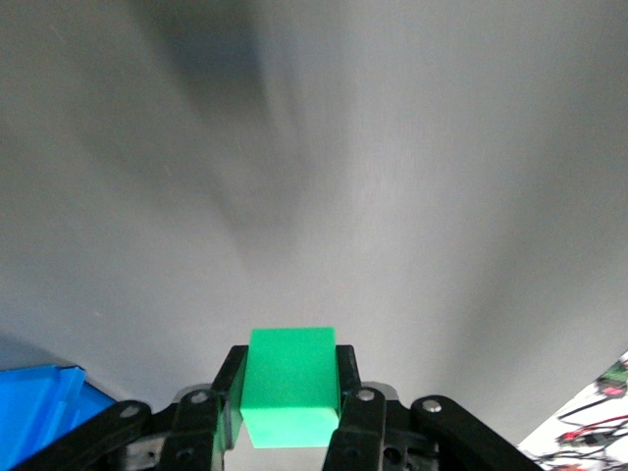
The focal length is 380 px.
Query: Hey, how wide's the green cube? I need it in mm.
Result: 34
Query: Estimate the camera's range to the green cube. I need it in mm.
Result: 134
